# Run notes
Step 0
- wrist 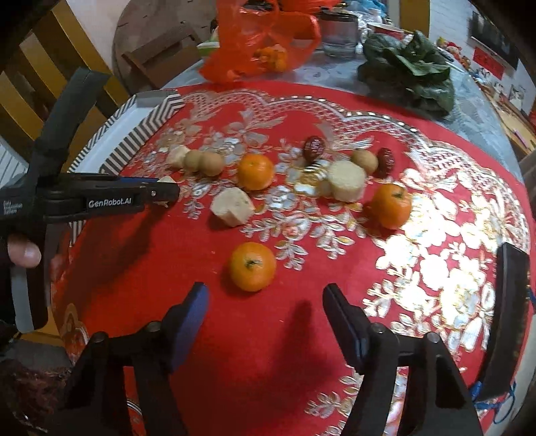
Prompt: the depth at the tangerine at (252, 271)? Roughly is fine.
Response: From the viewpoint of this photo, the tangerine at (252, 271) is 13cm away.

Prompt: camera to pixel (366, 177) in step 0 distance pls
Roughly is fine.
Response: From where the picture was taken, pixel (366, 177) in step 0 is about 16cm away.

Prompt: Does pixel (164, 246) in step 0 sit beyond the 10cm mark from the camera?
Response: yes

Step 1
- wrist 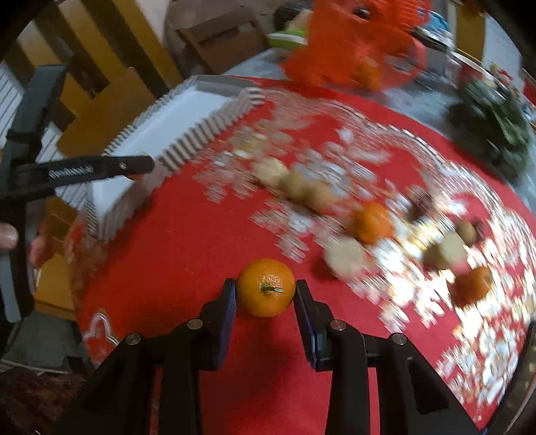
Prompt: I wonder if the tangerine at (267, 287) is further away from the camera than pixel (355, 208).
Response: no

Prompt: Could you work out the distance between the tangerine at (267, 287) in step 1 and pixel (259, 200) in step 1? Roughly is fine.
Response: The segment joining the tangerine at (267, 287) in step 1 and pixel (259, 200) in step 1 has a length of 12cm.

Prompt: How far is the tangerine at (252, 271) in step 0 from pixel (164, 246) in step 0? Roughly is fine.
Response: The vector from the tangerine at (252, 271) in step 0 to pixel (164, 246) in step 0 has a length of 11cm.

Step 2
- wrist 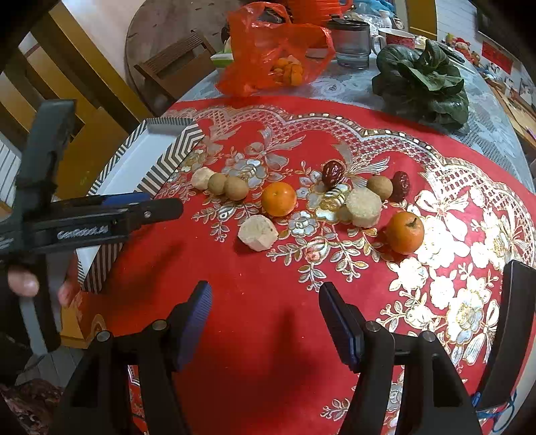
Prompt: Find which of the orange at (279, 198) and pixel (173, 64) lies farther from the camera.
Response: Of the orange at (279, 198) and pixel (173, 64), the more remote from the camera is pixel (173, 64).

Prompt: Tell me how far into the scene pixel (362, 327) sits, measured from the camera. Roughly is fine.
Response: In this image, the depth of pixel (362, 327) is roughly 7cm.

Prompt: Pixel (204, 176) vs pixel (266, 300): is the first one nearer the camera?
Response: no

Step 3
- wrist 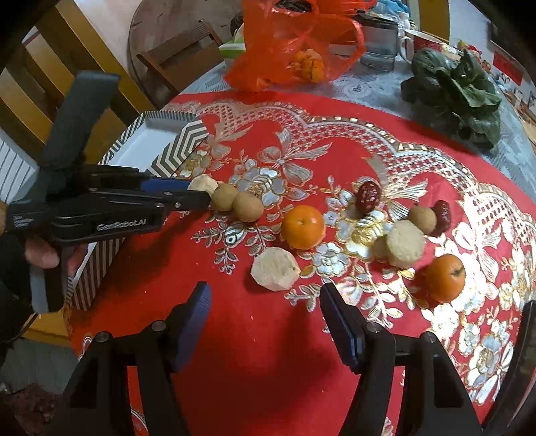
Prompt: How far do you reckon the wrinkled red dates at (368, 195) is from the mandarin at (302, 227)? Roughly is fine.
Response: In the real scene, the wrinkled red dates at (368, 195) and the mandarin at (302, 227) are separated by 6cm, point to point.

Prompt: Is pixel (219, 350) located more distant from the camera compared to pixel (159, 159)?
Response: no

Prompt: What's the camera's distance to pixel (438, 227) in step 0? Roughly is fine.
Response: The distance between the lens and pixel (438, 227) in step 0 is 13cm.

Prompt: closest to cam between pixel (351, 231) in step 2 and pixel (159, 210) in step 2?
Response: Comparing pixel (351, 231) in step 2 and pixel (159, 210) in step 2, the smaller distance from the camera belongs to pixel (159, 210) in step 2.

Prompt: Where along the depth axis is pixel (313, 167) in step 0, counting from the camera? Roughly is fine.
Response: Along the camera's viewing axis, pixel (313, 167) in step 0 is 18cm out.

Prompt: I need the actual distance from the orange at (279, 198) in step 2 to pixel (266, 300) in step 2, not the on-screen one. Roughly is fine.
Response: The distance separating the orange at (279, 198) in step 2 and pixel (266, 300) in step 2 is roughly 9cm.

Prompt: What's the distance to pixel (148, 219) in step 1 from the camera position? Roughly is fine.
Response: The estimated depth of pixel (148, 219) in step 1 from the camera is 24cm.

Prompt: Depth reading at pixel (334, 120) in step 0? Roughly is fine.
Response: The depth of pixel (334, 120) in step 0 is 20cm.

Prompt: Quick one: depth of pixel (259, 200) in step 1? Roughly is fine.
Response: The estimated depth of pixel (259, 200) in step 1 from the camera is 21cm.

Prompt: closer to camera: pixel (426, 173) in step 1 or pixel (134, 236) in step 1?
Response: Comparing pixel (426, 173) in step 1 and pixel (134, 236) in step 1, the smaller distance from the camera belongs to pixel (426, 173) in step 1.

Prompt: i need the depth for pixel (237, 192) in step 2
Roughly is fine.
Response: Pixel (237, 192) in step 2 sits 21cm from the camera.

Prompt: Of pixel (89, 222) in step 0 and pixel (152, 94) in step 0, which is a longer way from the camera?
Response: Between pixel (152, 94) in step 0 and pixel (89, 222) in step 0, the one that lies farther from the camera is pixel (152, 94) in step 0.

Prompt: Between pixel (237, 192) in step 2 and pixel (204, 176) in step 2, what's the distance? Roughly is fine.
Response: Between pixel (237, 192) in step 2 and pixel (204, 176) in step 2, the distance is 6cm.

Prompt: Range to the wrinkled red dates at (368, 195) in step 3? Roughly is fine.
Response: The wrinkled red dates at (368, 195) in step 3 appears at a camera distance of 14cm.

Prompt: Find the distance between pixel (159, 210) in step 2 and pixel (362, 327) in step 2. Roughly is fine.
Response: The actual distance between pixel (159, 210) in step 2 and pixel (362, 327) in step 2 is close to 15cm.

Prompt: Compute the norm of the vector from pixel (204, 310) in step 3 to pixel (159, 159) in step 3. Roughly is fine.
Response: The 3D distance between pixel (204, 310) in step 3 and pixel (159, 159) in step 3 comes to 20cm.

